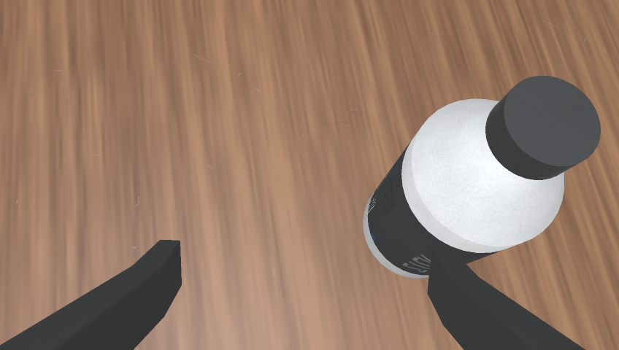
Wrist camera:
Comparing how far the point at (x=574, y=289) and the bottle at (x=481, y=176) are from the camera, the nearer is the bottle at (x=481, y=176).
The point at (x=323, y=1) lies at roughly 0.328 metres from the camera.
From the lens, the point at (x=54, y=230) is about 0.265 metres away.
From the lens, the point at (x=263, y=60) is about 0.310 metres away.
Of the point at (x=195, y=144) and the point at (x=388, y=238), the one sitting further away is the point at (x=195, y=144).
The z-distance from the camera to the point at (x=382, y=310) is 0.265 metres.
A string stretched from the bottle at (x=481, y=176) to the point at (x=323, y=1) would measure 0.212 metres.
